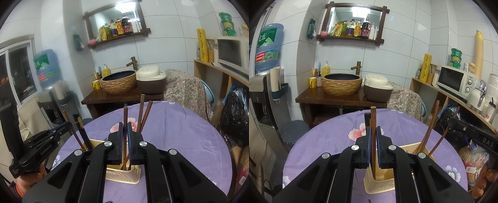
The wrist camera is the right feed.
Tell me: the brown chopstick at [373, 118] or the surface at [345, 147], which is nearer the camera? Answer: Should be the brown chopstick at [373, 118].
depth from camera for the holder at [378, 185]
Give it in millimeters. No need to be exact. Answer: Estimated at 131 mm.
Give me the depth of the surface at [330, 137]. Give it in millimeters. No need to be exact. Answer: About 360 mm.
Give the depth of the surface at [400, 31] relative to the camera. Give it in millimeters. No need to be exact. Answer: Roughly 915 mm.
